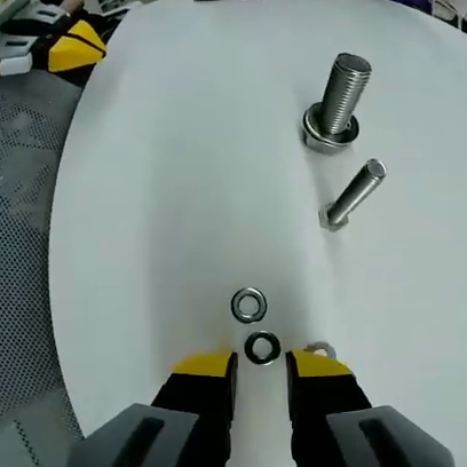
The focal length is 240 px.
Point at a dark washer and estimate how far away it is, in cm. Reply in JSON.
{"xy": [261, 347], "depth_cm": 12.3}
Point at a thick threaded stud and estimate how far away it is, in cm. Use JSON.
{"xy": [341, 97], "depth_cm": 10.1}
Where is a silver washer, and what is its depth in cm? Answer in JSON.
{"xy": [250, 305], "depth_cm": 12.8}
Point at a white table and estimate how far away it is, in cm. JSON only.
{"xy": [158, 145], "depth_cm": 15.2}
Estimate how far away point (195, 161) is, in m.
0.147
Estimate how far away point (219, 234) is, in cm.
13.7
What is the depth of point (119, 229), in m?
0.140
